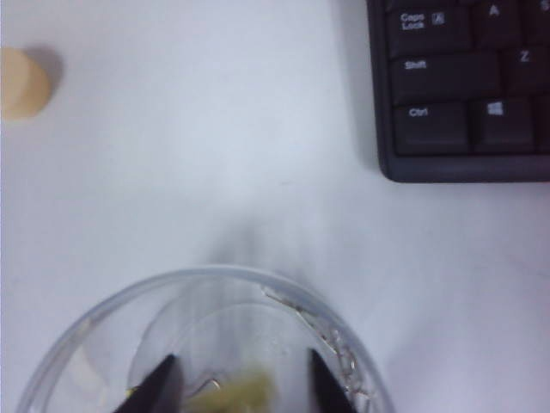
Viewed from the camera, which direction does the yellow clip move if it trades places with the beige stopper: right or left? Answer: left
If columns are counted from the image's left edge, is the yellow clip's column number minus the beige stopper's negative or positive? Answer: positive
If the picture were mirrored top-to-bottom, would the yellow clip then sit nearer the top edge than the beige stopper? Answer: yes
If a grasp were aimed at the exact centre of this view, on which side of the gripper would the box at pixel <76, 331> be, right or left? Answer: left
